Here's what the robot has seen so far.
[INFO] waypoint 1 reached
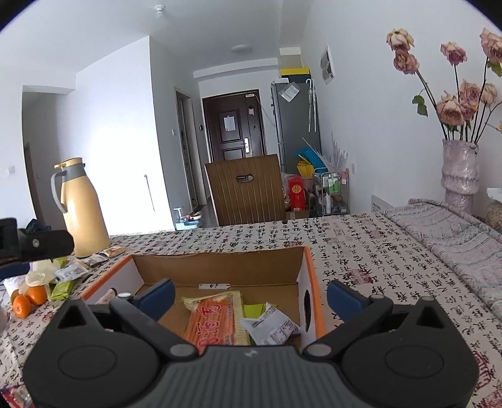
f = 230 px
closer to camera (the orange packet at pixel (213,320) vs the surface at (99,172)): The orange packet at pixel (213,320)
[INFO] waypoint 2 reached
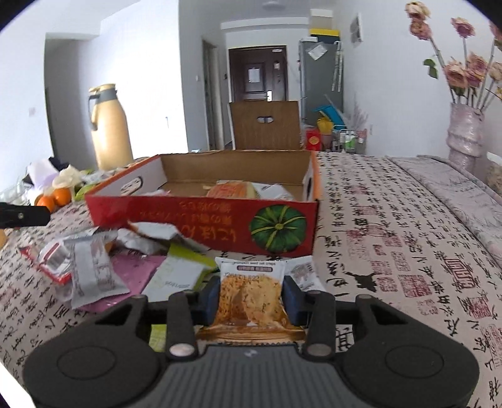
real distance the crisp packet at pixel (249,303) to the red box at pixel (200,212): 0.15 metres
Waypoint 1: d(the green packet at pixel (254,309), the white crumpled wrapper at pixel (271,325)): 0.06 metres
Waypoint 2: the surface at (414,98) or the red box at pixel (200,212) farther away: The surface at (414,98)
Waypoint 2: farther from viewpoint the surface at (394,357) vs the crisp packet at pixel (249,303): The crisp packet at pixel (249,303)
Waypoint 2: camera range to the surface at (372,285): 0.21 metres
